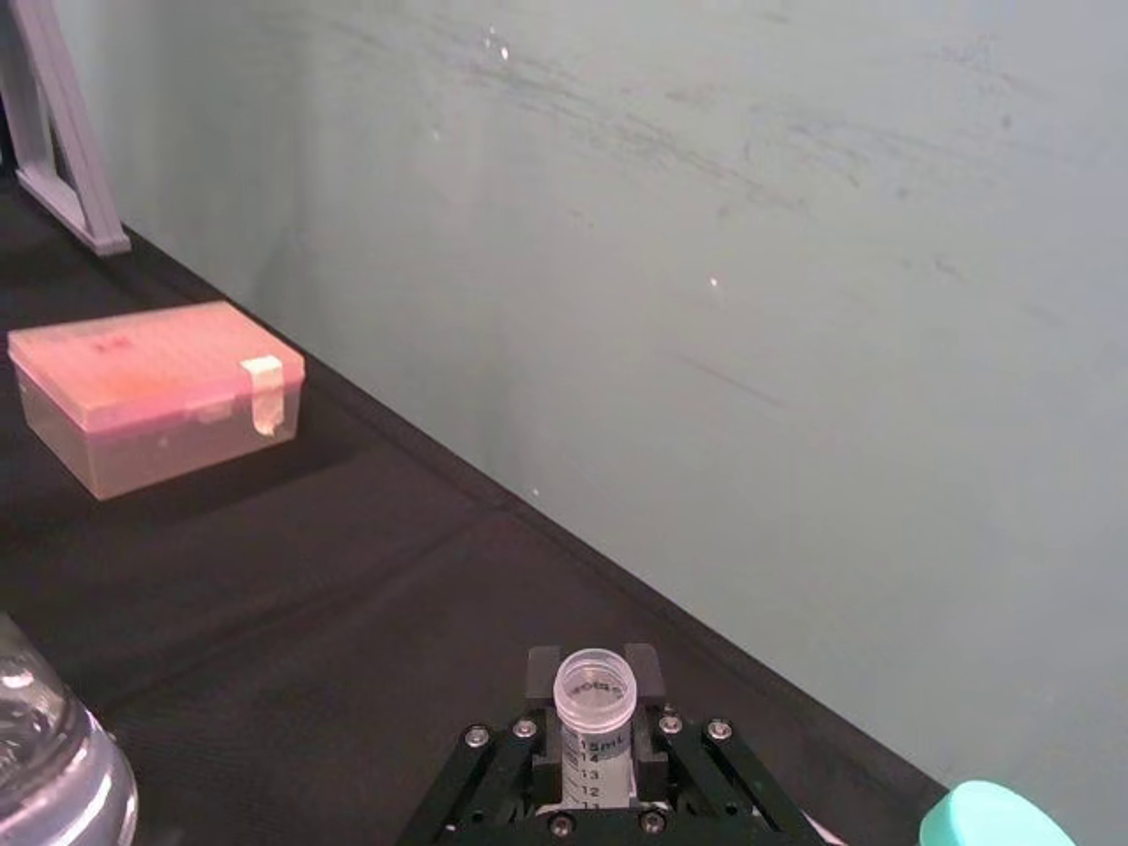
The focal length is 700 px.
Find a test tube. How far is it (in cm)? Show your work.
Position in the image: (593, 691)
Endpoints: (563, 728), (630, 728)
Size in the image = 630 - 563 = 67 px
True size ≈ 1.3 cm
Distance from the camera = focal length * true size / size in the image = 700 * 1.3 / 67 = 13.6 cm
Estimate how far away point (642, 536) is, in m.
0.840
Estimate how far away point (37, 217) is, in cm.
57.6
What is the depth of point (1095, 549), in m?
0.561
